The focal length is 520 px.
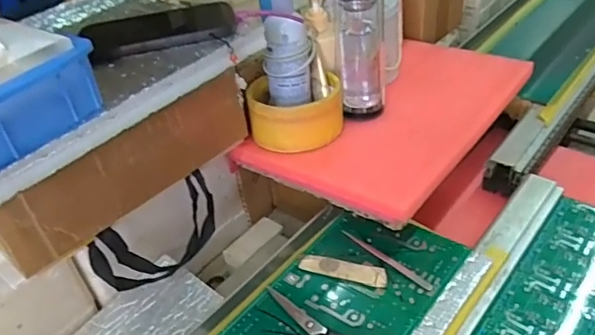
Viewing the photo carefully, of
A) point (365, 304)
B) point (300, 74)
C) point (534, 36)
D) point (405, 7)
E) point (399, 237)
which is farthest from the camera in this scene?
point (534, 36)

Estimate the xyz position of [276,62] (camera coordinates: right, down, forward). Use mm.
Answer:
(-27, -130, 648)

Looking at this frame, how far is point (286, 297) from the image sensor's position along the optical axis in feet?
1.813

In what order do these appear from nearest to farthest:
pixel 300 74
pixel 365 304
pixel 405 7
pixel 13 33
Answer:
1. pixel 13 33
2. pixel 365 304
3. pixel 300 74
4. pixel 405 7

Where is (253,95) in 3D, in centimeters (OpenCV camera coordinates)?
(-5.8, -9.4, 68.1)

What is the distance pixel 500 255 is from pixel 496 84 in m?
0.264

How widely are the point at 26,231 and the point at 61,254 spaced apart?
44mm

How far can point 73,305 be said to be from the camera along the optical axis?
0.596m

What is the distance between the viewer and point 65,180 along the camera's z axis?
1.603 ft

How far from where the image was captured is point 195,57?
1.676 ft

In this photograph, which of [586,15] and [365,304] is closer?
[365,304]

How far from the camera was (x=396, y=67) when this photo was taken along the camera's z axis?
0.768 m

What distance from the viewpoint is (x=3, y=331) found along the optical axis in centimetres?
54.1

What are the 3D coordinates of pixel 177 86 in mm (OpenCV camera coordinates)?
(-115, -77, 498)

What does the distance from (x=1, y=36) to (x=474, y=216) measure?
0.567 metres

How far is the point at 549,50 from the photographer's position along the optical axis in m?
0.913

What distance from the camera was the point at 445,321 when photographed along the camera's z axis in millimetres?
505

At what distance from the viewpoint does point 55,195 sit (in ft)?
1.599

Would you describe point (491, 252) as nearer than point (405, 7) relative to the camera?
Yes

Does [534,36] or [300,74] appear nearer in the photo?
[300,74]

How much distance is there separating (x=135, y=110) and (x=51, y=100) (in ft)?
0.254

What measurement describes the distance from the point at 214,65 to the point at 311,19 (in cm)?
21.2

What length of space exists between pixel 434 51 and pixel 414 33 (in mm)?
69
